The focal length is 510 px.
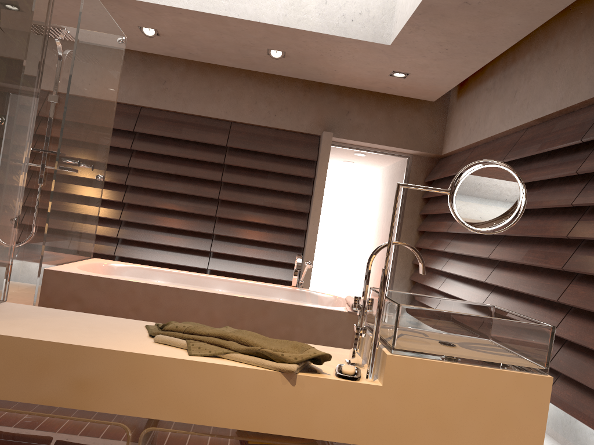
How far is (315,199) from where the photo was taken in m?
5.35

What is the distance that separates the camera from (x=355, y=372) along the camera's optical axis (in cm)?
131

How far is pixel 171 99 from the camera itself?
5508mm

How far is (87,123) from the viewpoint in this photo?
11.1 feet

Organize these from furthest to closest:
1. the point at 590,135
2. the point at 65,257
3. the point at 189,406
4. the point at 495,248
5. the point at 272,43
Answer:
the point at 272,43
the point at 495,248
the point at 65,257
the point at 590,135
the point at 189,406

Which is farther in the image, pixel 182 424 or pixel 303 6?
pixel 303 6

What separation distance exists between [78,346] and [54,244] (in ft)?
7.12

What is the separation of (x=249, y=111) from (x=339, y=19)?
1783 millimetres

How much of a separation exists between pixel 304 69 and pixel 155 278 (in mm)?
2516

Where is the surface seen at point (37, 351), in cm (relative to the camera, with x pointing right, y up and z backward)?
(-61, -30, -121)

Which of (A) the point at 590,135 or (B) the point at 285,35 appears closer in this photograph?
(A) the point at 590,135

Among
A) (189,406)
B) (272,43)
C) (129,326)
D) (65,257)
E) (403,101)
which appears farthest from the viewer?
(403,101)

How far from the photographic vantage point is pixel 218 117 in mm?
5539

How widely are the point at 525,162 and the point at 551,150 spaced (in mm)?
282

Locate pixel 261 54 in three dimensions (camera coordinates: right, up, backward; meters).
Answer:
(-0.33, 1.56, -4.77)

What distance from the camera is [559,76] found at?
3492 mm

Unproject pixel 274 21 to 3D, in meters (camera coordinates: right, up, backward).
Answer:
(-0.18, 1.57, -4.01)

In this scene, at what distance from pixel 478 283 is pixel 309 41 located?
8.04 ft

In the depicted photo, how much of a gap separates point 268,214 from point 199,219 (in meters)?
0.75

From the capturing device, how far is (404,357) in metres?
1.26

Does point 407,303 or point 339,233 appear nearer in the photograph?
point 407,303

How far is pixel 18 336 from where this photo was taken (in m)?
1.20

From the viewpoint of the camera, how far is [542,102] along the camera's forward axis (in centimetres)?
366
